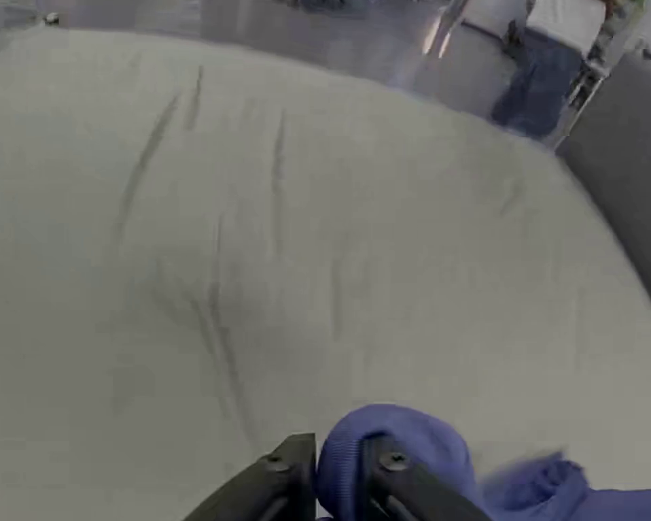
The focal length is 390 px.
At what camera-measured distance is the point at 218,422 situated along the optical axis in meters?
0.38

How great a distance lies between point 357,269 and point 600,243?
2.712 ft

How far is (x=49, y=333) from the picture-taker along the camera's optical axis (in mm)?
372

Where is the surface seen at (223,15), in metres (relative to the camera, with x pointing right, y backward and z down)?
(-0.798, -2.581, -1.919)

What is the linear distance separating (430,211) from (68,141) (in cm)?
69.1

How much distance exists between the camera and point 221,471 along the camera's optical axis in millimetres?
349

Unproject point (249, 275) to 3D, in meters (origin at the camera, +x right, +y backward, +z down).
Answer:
(-0.103, -0.513, 0.020)

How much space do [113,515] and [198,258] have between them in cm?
33.4

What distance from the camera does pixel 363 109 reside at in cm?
94.8

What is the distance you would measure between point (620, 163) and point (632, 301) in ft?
1.54

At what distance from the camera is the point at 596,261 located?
861 mm

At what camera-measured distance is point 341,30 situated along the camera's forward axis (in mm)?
3089

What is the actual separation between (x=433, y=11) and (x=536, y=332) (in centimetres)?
700.2

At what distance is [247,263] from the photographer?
526 mm

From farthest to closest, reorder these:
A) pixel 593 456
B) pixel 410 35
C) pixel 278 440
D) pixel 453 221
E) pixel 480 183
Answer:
pixel 410 35 > pixel 480 183 > pixel 453 221 > pixel 593 456 > pixel 278 440

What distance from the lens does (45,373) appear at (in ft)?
1.13

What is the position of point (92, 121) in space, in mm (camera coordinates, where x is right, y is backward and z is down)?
(-438, -616, -263)

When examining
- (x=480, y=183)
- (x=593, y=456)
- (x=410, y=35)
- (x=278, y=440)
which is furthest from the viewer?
(x=410, y=35)

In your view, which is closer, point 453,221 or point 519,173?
point 453,221

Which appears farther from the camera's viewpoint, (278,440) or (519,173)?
(519,173)

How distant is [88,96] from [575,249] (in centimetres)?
119.1

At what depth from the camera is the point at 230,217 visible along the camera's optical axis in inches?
22.43

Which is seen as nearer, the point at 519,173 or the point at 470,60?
the point at 519,173
